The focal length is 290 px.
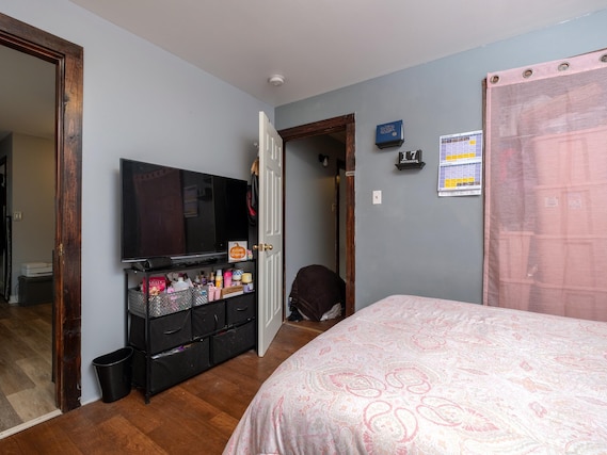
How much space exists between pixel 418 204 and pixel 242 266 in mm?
1659

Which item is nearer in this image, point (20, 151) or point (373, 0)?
point (373, 0)

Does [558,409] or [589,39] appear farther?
[589,39]

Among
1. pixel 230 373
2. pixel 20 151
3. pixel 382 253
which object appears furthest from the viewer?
pixel 20 151

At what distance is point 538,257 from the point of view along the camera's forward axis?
6.60 feet

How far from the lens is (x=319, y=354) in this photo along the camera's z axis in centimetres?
97

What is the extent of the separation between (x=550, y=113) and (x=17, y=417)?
3.70m

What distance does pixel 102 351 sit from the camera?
1.84 meters

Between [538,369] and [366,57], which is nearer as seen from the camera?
[538,369]

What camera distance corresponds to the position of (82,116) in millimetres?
1709

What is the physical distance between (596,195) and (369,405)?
2.07 metres

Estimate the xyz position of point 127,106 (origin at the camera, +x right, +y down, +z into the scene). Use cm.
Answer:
(-120, -83, 195)

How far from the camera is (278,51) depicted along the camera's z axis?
2208 millimetres

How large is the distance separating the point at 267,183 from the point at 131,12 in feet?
4.63

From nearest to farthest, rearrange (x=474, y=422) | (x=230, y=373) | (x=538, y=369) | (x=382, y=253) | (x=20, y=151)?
(x=474, y=422)
(x=538, y=369)
(x=230, y=373)
(x=382, y=253)
(x=20, y=151)

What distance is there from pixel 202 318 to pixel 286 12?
2.09 meters

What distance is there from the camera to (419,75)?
8.01 ft

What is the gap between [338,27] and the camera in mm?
1940

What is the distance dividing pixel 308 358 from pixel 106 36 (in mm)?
2265

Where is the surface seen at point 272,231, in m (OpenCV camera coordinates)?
(-0.29, 0.04, 2.72)

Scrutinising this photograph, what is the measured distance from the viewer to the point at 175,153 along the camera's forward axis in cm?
226

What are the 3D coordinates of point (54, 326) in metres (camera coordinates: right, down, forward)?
(-1.48, 0.59, 1.68)

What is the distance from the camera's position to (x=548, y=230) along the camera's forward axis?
198 centimetres
